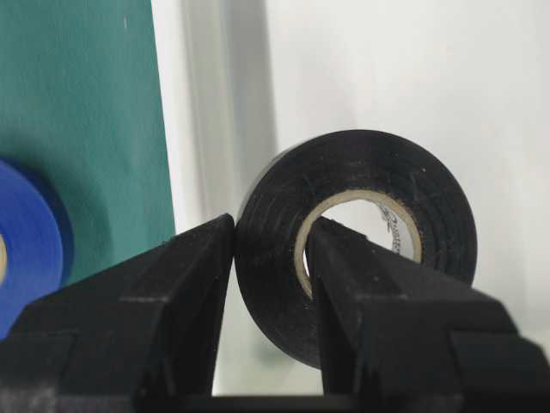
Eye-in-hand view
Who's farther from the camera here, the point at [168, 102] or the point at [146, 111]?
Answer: the point at [146, 111]
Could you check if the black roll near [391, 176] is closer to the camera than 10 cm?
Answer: no
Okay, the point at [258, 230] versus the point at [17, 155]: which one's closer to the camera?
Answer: the point at [258, 230]
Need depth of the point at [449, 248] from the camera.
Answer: about 16.0 cm
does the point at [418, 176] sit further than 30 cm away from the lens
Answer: no
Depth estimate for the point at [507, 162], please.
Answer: about 23.5 cm
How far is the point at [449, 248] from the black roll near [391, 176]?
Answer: about 2.7 cm
